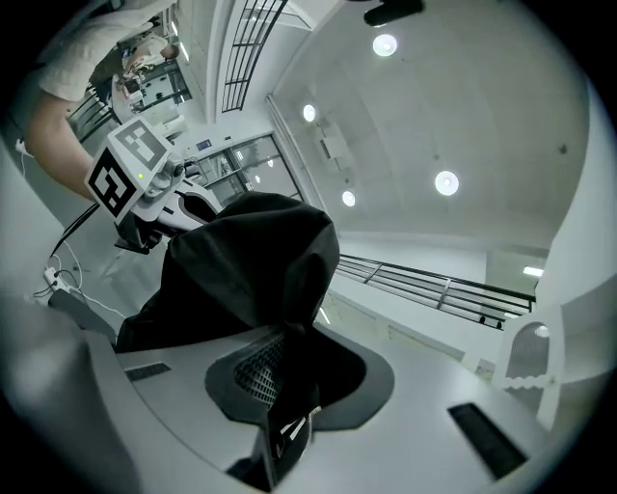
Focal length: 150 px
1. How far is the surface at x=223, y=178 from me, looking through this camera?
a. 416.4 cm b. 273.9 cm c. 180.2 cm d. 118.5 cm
a
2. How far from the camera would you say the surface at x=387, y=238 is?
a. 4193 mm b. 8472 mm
a
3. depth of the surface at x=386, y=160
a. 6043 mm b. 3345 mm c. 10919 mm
b
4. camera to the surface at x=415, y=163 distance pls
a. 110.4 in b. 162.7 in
a
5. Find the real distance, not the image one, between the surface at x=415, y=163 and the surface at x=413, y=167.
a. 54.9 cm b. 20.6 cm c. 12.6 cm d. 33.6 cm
c
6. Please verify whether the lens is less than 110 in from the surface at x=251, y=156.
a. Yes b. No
b
